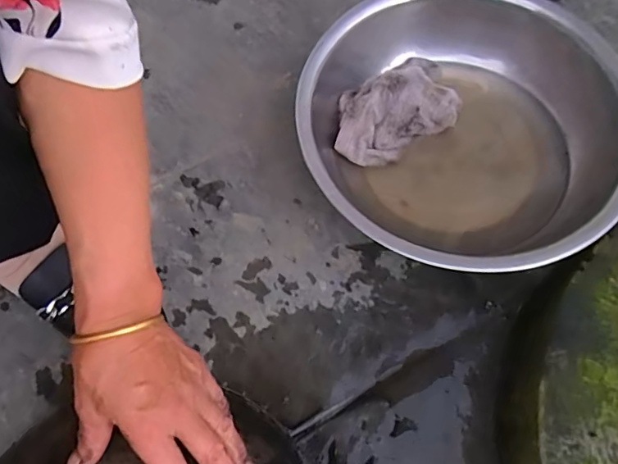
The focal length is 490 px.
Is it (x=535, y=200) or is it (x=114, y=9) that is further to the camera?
(x=535, y=200)

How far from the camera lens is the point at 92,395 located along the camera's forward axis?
0.319 m

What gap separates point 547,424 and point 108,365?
307 mm

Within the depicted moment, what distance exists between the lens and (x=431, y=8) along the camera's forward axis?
1.744 ft

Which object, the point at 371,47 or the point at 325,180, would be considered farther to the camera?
the point at 371,47

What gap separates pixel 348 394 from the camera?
455 mm

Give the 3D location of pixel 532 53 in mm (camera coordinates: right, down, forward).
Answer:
(239, -191, 526)

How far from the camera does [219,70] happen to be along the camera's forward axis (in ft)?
1.960

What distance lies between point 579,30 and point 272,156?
0.333m

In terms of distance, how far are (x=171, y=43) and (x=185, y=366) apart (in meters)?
0.447

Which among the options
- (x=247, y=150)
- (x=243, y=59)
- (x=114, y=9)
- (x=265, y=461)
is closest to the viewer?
(x=114, y=9)

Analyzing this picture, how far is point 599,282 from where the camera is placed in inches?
15.58

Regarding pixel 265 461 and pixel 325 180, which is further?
pixel 325 180

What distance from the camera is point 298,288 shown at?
0.493 metres

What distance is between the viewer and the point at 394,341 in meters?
0.474

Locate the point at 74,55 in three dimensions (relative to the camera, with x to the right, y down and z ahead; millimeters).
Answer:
(-125, -94, 262)

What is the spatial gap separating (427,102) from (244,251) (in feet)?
0.808

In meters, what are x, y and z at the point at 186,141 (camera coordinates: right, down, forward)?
(-0.141, -0.104, 0.567)

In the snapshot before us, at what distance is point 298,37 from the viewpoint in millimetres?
621

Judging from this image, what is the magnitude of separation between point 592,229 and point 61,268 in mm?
462

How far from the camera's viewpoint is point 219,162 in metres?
0.555

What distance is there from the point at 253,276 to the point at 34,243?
0.655ft

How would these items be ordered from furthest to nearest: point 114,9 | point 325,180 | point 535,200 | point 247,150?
point 247,150, point 535,200, point 325,180, point 114,9
